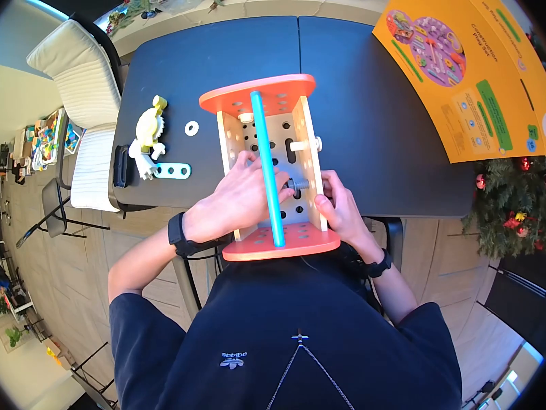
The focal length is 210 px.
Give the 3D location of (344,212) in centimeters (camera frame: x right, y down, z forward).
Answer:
(12.3, 1.3, 34.3)

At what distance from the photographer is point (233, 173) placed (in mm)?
317

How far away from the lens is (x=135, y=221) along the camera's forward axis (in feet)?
4.05

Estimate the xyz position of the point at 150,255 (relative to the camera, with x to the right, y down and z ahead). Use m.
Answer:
(-0.181, 0.077, 0.267)

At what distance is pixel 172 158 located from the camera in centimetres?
43.8

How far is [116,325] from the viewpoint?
0.20 metres

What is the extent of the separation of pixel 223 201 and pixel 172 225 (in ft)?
0.27

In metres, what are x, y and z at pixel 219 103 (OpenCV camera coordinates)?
(-0.090, -0.171, 0.318)

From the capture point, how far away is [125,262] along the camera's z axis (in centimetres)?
26.8

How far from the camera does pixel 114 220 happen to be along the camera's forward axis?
124.8cm

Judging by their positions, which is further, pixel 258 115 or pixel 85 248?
pixel 85 248

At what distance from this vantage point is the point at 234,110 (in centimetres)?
33.4

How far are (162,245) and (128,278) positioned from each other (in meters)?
0.09

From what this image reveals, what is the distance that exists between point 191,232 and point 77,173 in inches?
47.80

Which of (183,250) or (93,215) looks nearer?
(183,250)

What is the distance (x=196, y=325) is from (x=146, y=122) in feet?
1.45

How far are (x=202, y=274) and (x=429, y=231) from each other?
4.814 ft

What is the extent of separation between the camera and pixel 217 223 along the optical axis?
272mm

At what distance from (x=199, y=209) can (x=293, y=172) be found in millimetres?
201

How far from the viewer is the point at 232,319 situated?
0.995ft
